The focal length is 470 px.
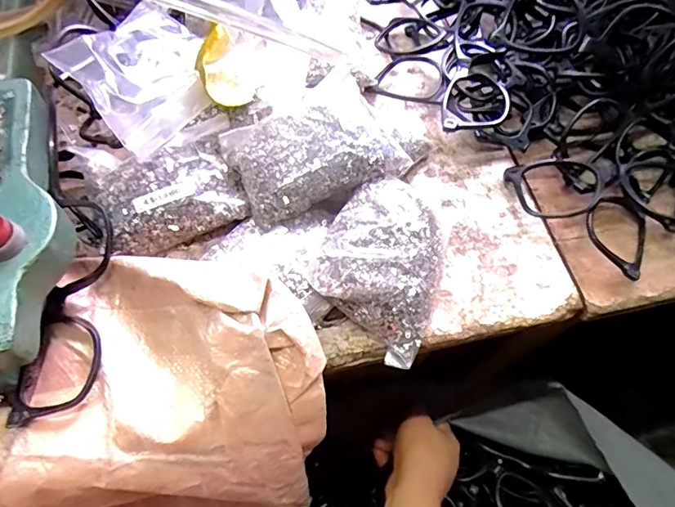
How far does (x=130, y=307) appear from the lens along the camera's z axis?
30.4 cm

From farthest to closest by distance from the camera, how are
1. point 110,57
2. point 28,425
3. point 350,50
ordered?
point 350,50 → point 110,57 → point 28,425

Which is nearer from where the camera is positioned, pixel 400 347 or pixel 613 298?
pixel 400 347

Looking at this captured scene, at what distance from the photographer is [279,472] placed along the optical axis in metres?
0.301

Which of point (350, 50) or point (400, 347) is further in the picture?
point (350, 50)

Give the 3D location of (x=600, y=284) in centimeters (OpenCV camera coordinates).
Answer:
(18.3, 2.1, 32.9)

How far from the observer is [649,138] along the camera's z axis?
0.390 metres

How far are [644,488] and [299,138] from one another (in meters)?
0.463

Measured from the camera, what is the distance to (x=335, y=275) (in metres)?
0.286

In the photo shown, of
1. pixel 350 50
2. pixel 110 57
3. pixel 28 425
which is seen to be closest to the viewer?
pixel 28 425

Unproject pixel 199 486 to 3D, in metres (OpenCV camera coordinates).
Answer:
(-0.081, 0.137, 0.277)

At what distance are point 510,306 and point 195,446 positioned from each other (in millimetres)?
216

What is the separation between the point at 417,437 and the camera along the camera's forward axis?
423mm

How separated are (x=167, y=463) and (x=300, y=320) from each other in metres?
0.109

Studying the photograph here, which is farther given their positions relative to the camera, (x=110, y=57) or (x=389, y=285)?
(x=110, y=57)

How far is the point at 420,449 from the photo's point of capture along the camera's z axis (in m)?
0.415

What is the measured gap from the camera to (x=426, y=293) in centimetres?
29.5

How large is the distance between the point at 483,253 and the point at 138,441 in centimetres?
25.0

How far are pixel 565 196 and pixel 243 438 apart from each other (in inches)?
11.33

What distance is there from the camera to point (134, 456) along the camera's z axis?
263 millimetres

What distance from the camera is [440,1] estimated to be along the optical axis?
0.426m

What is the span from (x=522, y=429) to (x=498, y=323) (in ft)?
0.785

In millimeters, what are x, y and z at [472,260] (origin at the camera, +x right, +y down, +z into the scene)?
(95, 5, 333)
